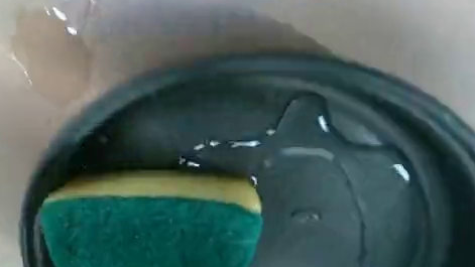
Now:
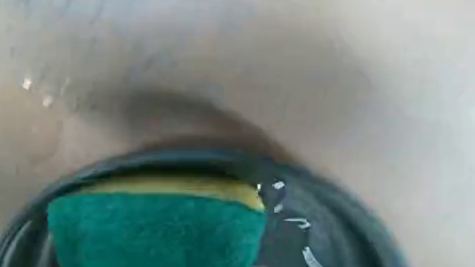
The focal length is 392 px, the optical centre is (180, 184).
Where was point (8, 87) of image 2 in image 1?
[30, 16]
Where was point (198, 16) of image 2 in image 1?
out of view
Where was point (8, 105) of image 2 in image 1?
[32, 38]
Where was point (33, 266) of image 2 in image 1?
hidden
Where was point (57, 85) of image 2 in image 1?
[81, 8]
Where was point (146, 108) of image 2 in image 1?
[180, 24]
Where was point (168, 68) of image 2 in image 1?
out of view
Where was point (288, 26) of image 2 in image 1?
out of view
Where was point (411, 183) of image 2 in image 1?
out of view
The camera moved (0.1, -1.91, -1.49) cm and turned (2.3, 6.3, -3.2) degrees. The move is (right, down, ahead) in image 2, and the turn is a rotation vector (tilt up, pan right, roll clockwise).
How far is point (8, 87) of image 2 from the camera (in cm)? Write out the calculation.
Same point in image 1: (30, 16)
Lens distortion: small
Without the rotation = (30, 16) rotated by (-2.3, -6.3, 3.2) degrees = (-9, 17)
Shift in y = 17 - 87 = -70 px
Pixels from centre = 17 - 184 = -167 px
Depth = (focal length * move down - pixels from centre * move ahead) / shift = (392 * (-1.91) - (-167) * (-1.49)) / (-70) = (-748.72 - 248.83) / (-70) = -997.55 / (-70) = 14.3 cm
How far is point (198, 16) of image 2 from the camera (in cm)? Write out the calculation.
Same point in image 1: out of view, so can't triangulate
Estimated depth ~ 12.5 cm
